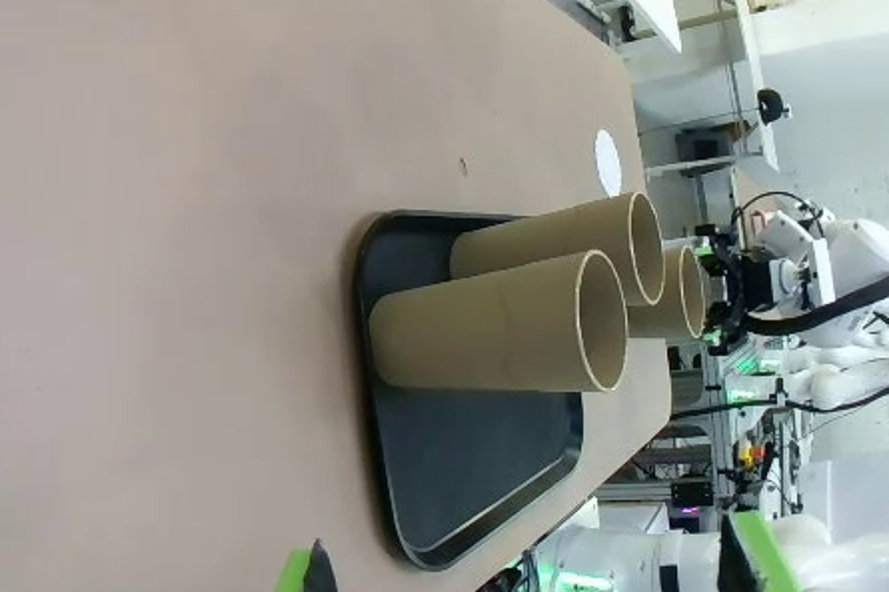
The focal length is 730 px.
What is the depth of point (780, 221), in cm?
83.7
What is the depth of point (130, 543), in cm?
29.2
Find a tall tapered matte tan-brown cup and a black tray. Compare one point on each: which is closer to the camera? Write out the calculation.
Tall tapered matte tan-brown cup: at (540, 327), depth ≈ 40.9 cm
Black tray: at (464, 457), depth ≈ 57.0 cm
Comparison: 40.9 < 57.0
Answer: tall tapered matte tan-brown cup
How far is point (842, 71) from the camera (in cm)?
428.2
